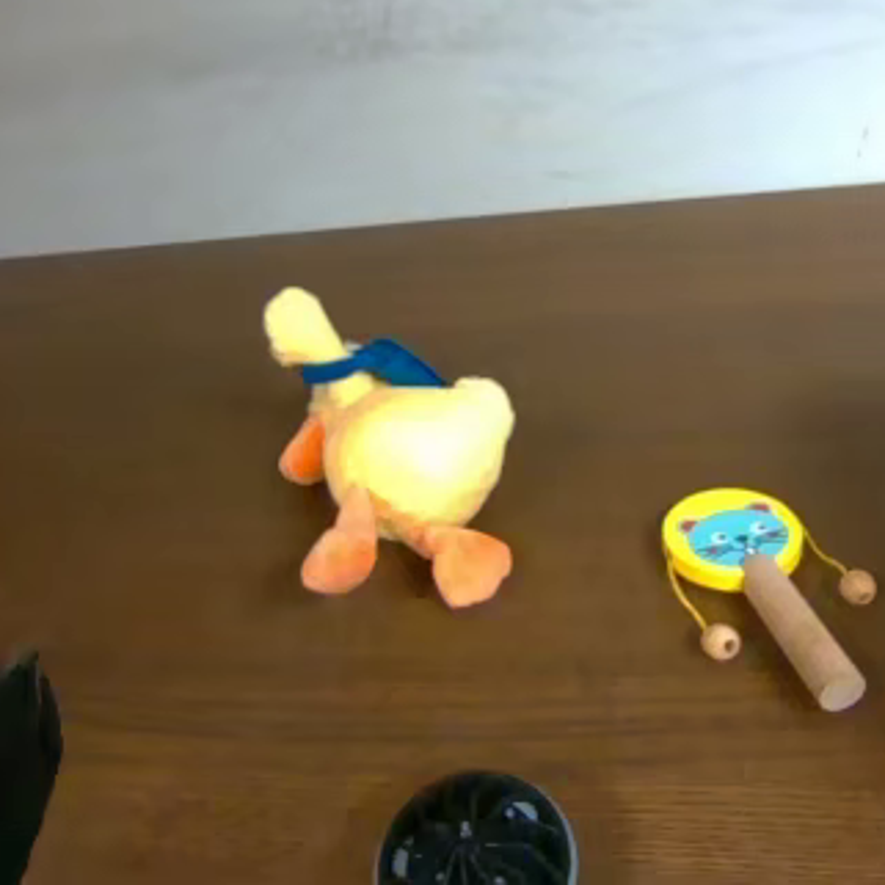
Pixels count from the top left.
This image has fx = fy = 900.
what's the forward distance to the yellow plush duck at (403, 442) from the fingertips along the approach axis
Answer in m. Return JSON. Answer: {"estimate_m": 0.222}
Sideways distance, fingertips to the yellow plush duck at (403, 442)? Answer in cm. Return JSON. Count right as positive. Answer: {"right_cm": -3.0}
